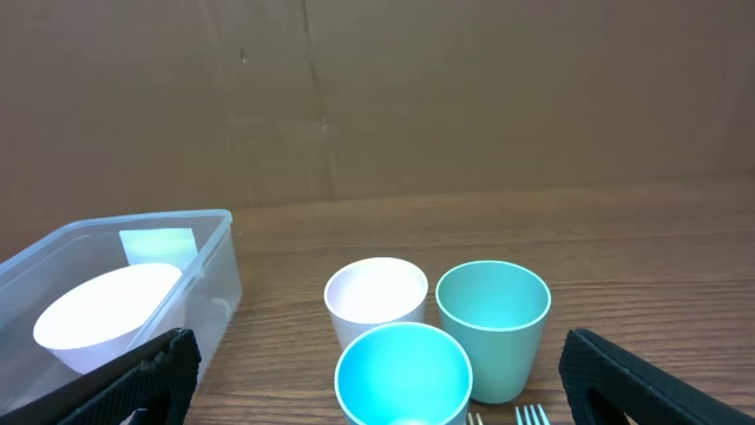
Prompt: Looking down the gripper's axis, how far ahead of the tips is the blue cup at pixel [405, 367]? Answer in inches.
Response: 4.5 inches

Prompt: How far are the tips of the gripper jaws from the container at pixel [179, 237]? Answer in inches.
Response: 14.6 inches

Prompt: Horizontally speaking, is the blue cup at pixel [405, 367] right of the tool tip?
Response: yes

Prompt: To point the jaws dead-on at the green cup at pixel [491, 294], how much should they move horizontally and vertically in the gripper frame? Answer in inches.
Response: right by 3.6 inches; down by 4.6 inches

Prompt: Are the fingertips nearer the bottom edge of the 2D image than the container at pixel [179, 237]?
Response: yes

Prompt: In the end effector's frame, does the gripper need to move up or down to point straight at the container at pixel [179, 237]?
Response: down

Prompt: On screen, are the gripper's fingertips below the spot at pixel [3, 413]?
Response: no

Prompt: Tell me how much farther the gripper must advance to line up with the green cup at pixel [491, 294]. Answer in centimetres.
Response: 17.9 centimetres

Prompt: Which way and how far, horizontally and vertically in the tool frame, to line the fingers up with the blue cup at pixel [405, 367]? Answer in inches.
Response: right by 0.8 inches; down by 5.0 inches

